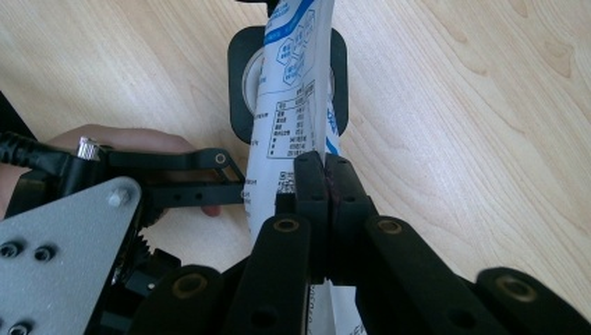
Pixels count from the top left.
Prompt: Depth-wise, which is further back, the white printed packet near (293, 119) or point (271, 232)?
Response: That's the white printed packet near (293, 119).

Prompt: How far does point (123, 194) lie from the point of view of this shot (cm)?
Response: Around 9.0 cm.

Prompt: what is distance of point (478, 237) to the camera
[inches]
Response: Looks like 11.0 in.

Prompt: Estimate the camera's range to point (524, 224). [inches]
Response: Roughly 11.0 in.

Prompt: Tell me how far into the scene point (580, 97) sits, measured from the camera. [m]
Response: I'd estimate 0.274 m.

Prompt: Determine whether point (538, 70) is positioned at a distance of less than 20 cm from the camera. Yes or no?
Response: No.

